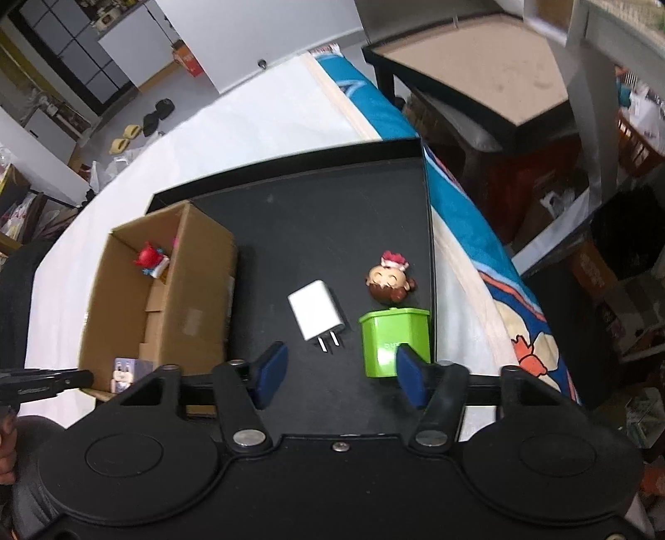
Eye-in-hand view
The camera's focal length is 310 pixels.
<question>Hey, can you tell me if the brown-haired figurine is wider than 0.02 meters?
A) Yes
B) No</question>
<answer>A</answer>
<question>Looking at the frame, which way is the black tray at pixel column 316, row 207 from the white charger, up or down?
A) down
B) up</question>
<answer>B</answer>
